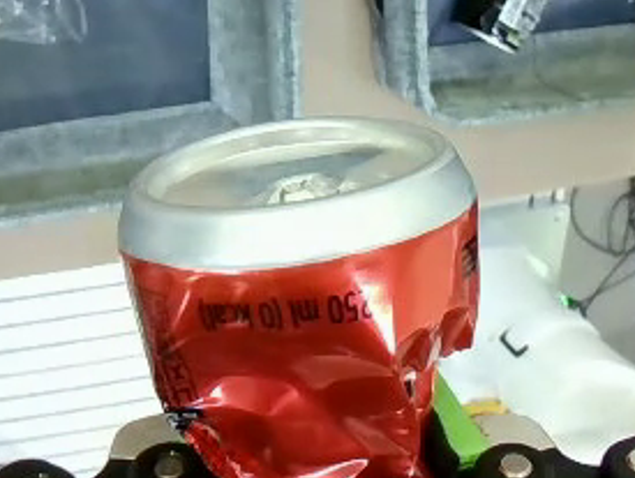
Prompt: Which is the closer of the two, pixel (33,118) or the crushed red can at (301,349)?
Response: The nearer one is the crushed red can at (301,349).

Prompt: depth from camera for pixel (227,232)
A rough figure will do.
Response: 11 cm, roughly.

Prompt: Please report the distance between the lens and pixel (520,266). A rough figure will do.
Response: Approximately 87 cm.

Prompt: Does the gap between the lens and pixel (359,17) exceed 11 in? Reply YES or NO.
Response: YES

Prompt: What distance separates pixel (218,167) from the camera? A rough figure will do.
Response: Close to 12 cm.

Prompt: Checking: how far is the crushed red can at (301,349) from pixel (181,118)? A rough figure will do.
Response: Best guess: 49 cm.

